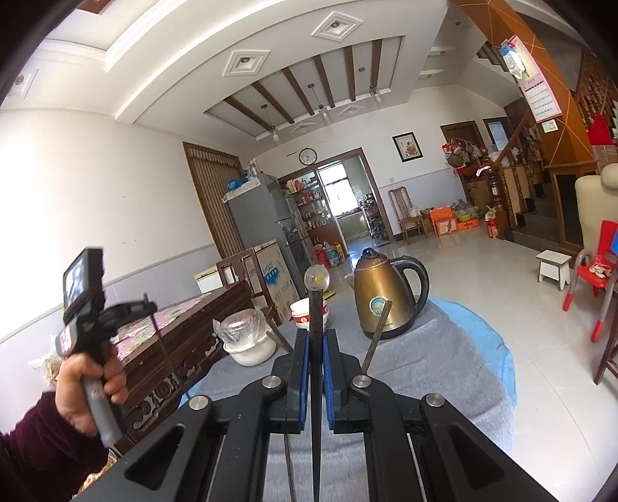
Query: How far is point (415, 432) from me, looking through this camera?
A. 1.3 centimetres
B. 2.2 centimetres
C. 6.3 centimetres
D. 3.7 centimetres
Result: C.
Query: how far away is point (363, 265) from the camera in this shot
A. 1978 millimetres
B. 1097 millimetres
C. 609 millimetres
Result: C.
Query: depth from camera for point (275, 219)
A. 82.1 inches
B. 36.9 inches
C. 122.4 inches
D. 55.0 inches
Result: C.
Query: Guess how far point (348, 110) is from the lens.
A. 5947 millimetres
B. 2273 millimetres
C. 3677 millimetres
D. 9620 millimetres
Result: C.
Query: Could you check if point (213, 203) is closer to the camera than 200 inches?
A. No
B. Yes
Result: B.
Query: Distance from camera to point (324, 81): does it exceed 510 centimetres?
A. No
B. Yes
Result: A.
